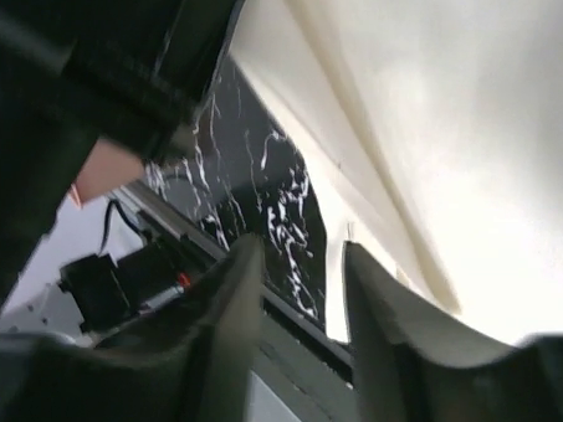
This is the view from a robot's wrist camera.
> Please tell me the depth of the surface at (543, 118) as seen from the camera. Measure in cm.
The camera is 16 centimetres from the surface at (543, 118).
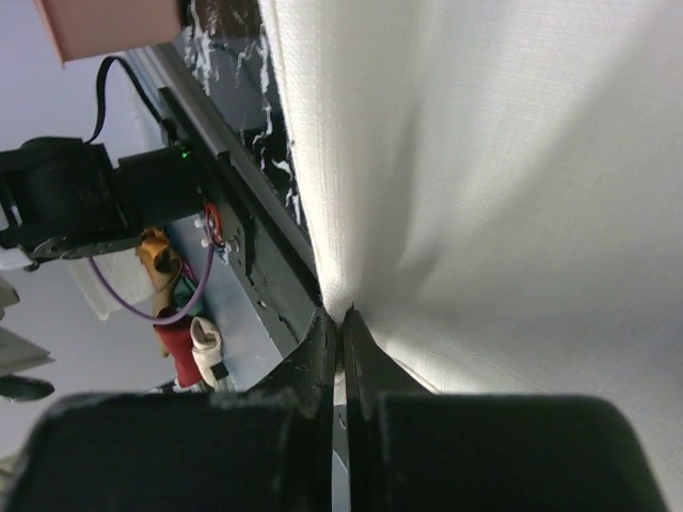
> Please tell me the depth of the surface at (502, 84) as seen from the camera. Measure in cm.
The camera is 11 centimetres from the surface at (502, 84).
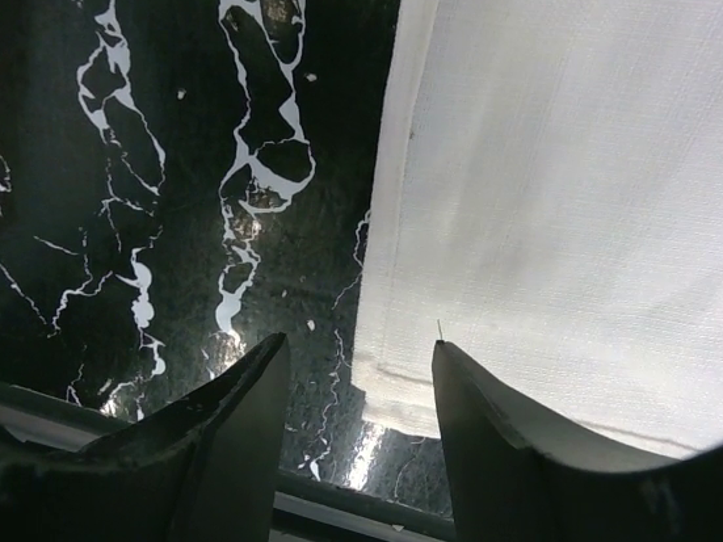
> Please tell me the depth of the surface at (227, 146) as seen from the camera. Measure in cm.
The camera is 16 centimetres from the surface at (227, 146).
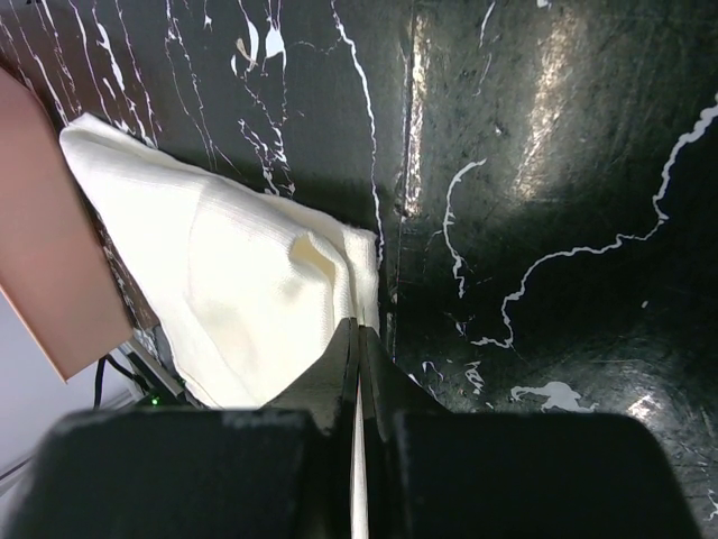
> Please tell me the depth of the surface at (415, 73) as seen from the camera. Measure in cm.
The camera is 10 centimetres from the surface at (415, 73).
